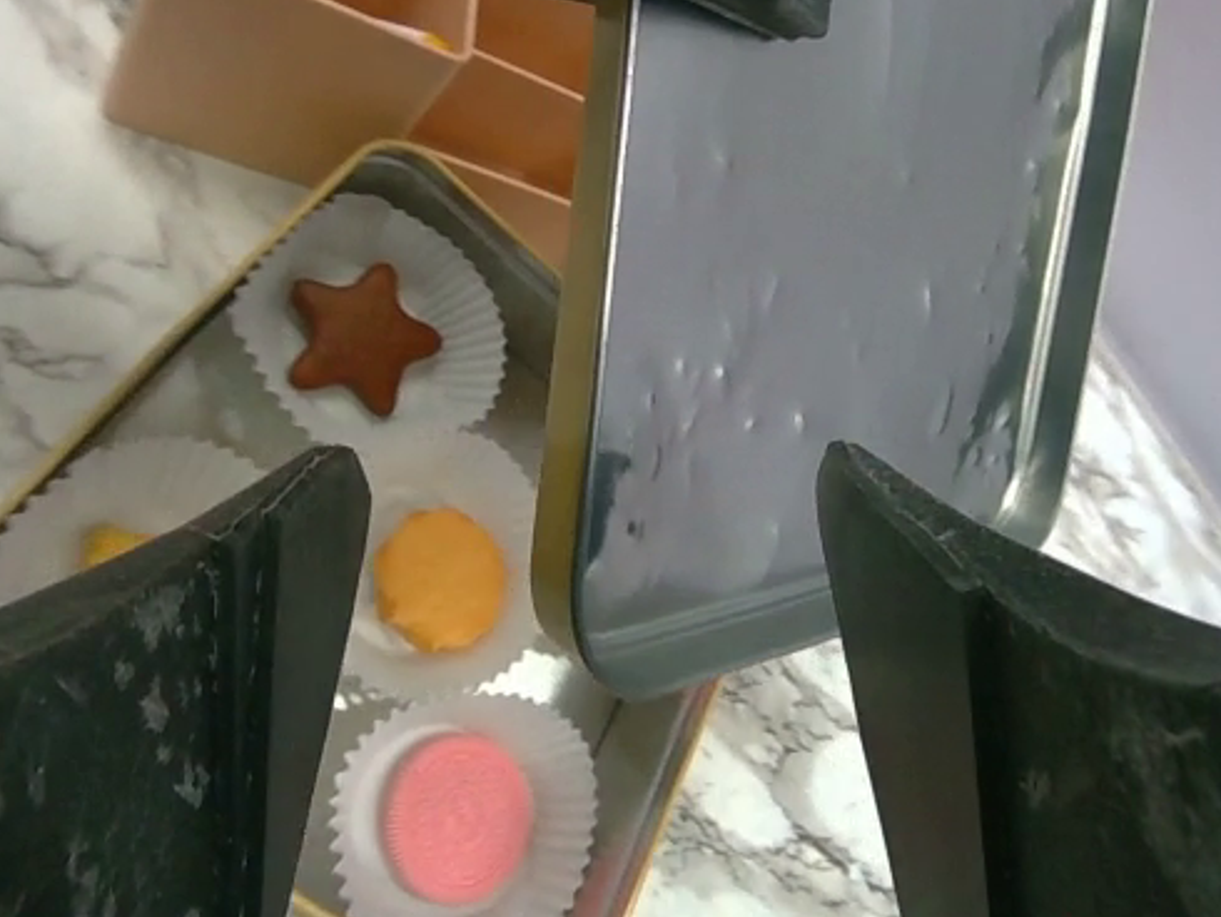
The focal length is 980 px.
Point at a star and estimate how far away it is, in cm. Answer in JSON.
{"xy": [367, 340], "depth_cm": 30.8}
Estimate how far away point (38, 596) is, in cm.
9.0
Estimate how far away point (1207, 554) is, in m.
0.621
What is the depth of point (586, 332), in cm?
14.3
